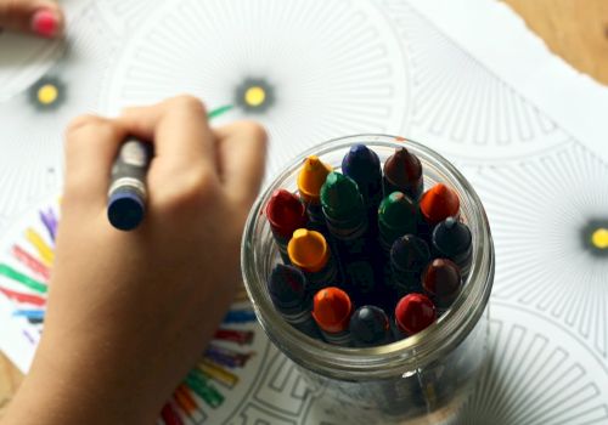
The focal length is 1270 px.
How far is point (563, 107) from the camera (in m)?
0.462
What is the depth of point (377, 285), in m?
0.380
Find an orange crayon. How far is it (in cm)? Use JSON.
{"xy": [313, 188], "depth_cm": 37.1}
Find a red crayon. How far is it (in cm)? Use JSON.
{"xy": [285, 217], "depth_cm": 37.1}
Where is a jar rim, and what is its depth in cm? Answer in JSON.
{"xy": [409, 345], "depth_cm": 35.6}
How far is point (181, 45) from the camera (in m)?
0.514
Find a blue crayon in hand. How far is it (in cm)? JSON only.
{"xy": [129, 185], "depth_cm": 43.7}
